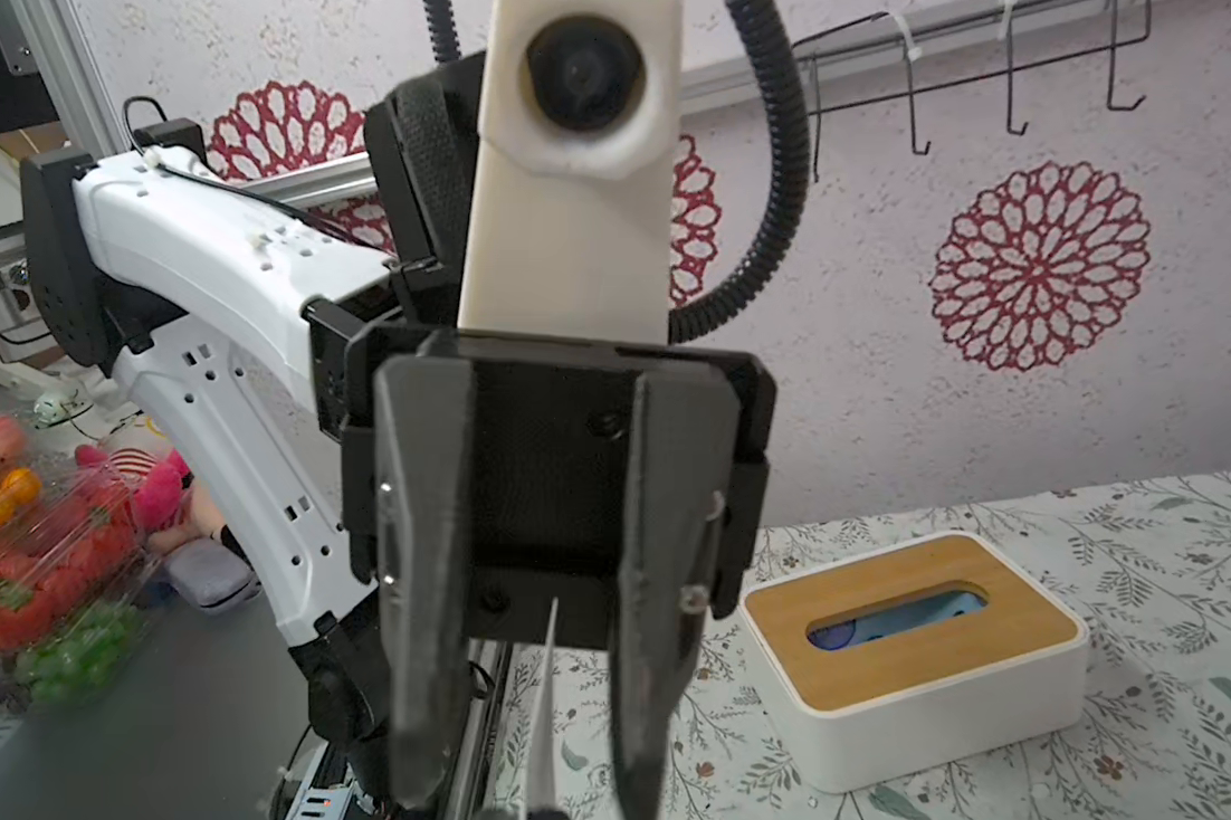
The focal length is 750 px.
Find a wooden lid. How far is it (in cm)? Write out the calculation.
Location: (1019, 623)
Edges: (774, 656), (1027, 582)
Apparent span = sqrt((1027 - 774)**2 + (656 - 582)**2) = 264 px
Actual span ~ 17.0 cm
Distance from the camera = focal length * actual span / apparent span = 750 * 17.0 / 264 = 48.3 cm
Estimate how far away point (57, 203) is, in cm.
39.0
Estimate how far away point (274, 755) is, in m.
0.60
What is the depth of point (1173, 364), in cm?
66.9
